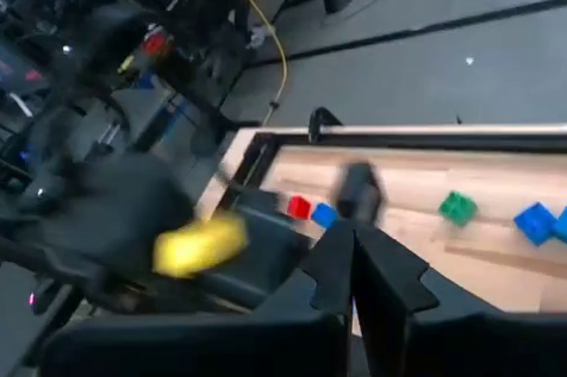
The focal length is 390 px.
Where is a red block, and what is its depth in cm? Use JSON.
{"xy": [300, 206], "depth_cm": 62.5}
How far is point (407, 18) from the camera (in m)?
2.388
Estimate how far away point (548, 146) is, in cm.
44.1
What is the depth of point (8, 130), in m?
2.933
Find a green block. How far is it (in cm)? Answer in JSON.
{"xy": [458, 206], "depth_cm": 46.0}
